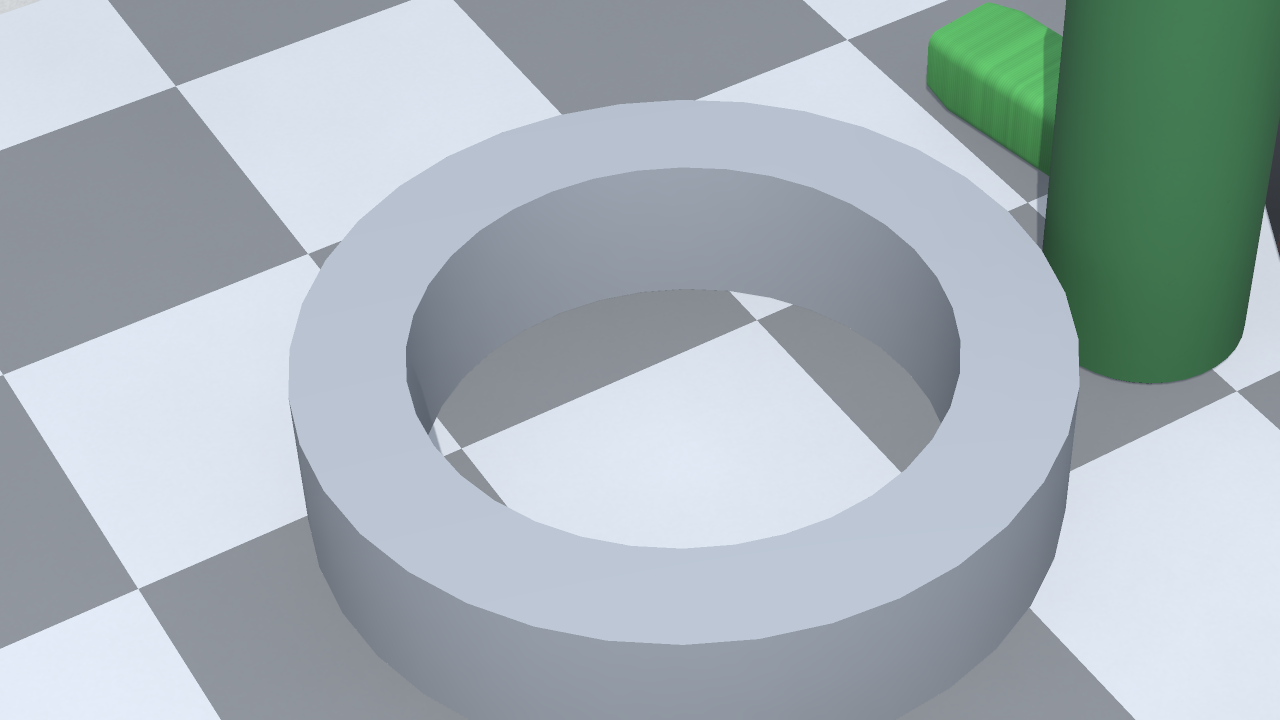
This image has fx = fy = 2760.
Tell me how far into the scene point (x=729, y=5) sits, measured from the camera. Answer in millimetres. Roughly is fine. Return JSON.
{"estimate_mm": 475}

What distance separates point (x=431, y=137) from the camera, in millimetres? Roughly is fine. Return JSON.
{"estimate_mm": 451}

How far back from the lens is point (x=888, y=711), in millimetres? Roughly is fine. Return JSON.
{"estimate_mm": 359}

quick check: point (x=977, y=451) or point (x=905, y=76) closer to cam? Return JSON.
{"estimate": "point (x=977, y=451)"}

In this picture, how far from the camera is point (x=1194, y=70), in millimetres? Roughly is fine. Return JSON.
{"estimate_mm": 364}

